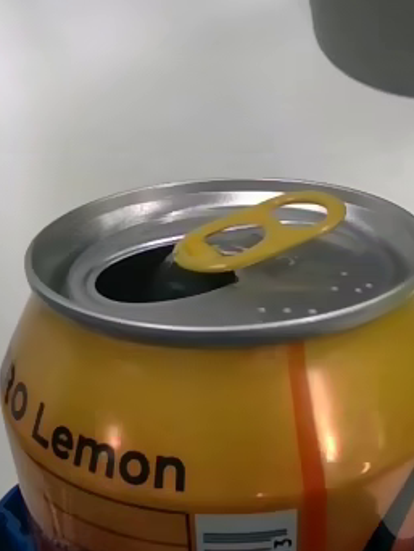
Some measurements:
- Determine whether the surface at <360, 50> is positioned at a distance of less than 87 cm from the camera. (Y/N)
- Y
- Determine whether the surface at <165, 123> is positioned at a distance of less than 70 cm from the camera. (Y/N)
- Y
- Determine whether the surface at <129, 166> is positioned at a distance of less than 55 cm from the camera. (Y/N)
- Y
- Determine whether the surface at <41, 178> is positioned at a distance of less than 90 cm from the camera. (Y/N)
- Y
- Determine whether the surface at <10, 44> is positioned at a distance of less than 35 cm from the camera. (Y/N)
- N
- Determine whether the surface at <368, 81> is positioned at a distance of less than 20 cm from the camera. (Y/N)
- N
